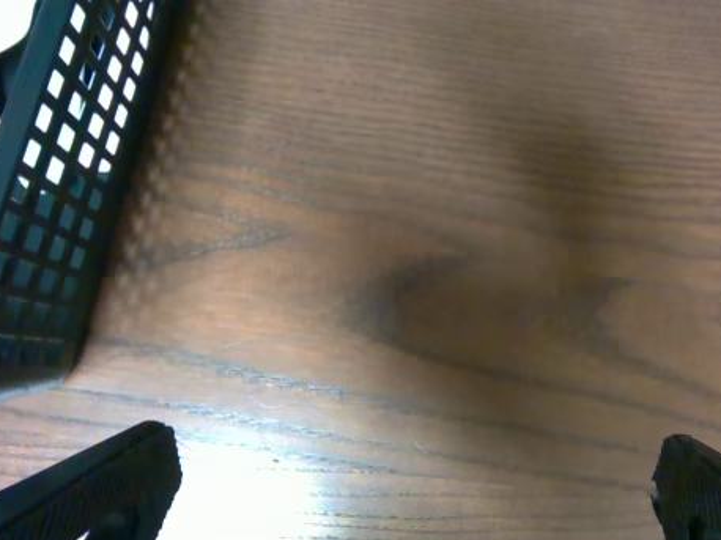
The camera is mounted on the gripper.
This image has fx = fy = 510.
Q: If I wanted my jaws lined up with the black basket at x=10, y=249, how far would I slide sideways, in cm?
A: left by 11.9
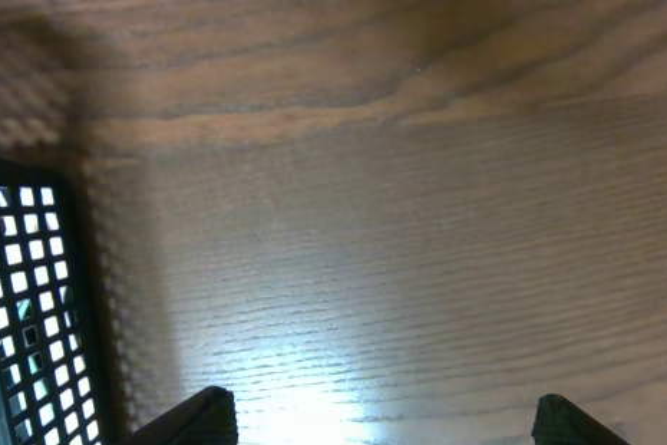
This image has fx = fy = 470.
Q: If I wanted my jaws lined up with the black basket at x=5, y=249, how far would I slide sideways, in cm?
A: left by 15.8
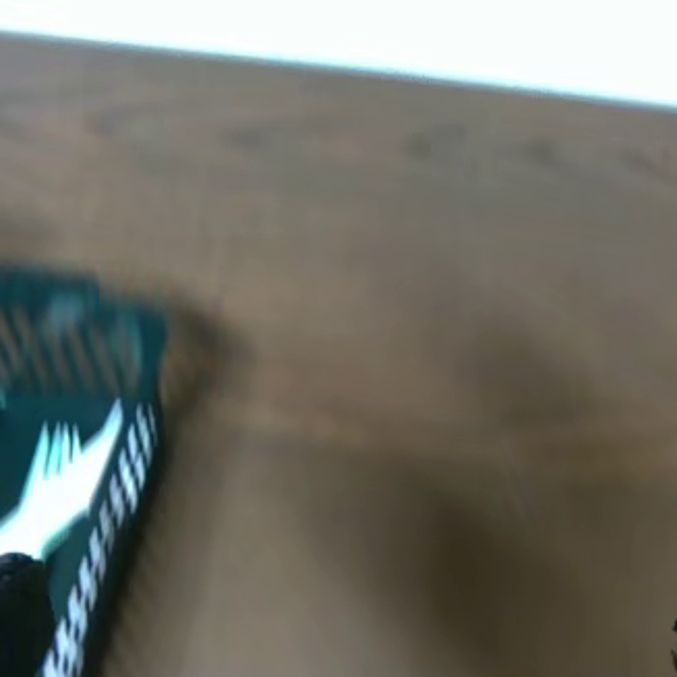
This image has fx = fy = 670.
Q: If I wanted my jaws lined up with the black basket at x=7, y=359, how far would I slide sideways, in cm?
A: left by 18.1
